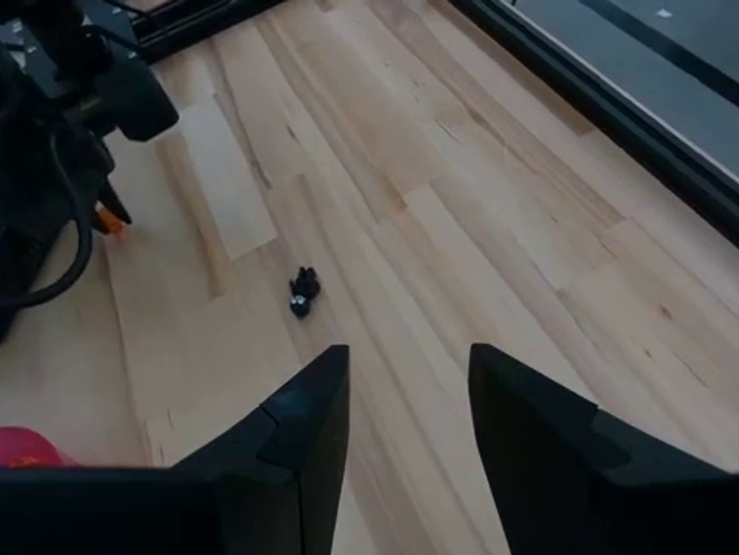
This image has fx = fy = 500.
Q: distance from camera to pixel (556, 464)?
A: 0.068 metres
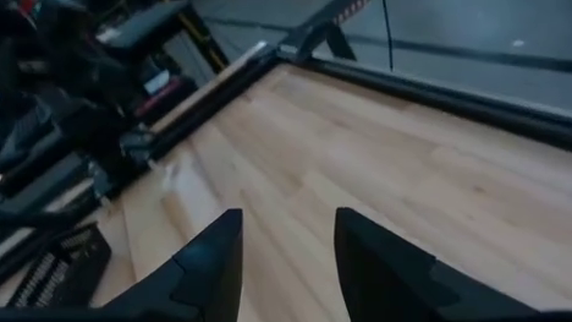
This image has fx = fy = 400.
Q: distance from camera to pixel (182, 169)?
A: 0.651 metres
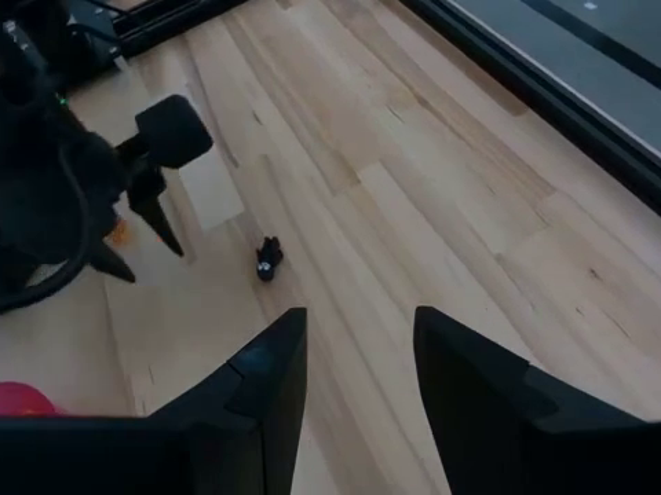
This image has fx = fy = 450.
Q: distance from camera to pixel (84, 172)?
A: 0.238 metres
